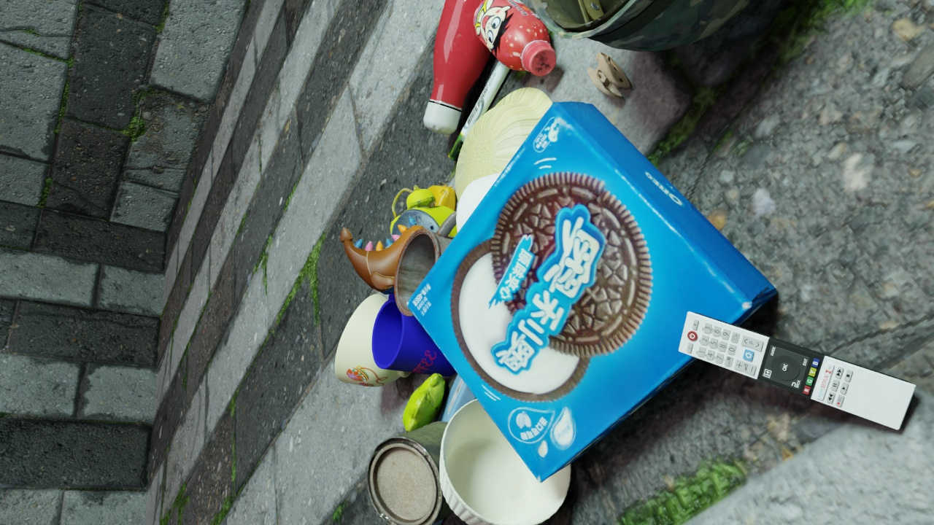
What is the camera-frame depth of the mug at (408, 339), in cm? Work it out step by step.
Edges: (389, 294), (450, 375)
Physical span across the view: about 11.8 cm
Apparent span = sqrt((450 - 389)^2 + (375 - 294)^2) = 101 px
Focal length: about 670 px
Depth = focal length * physical span / apparent span = 670 * 11.8 / 101 = 78.3 cm
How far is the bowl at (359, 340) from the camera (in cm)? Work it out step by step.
Edges: (376, 293), (376, 386)
Physical span across the view: about 11.7 cm
Apparent span = 386 - 293 = 93 px
Depth = focal length * physical span / apparent span = 670 * 11.7 / 93 = 84.3 cm
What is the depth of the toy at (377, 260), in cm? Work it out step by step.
Edges: (341, 229), (425, 228)
Physical span across the view: about 9.3 cm
Apparent span = sqrt((425 - 341)^2 + (229 - 228)^2) = 84 px
Depth = focal length * physical span / apparent span = 670 * 9.3 / 84 = 74.2 cm
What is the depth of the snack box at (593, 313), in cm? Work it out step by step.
Edges: (458, 376), (682, 193)
Physical span across the view: about 22.6 cm
Apparent span = sqrt((682 - 458)^2 + (376 - 193)^2) = 289 px
Depth = focal length * physical span / apparent span = 670 * 22.6 / 289 = 52.4 cm
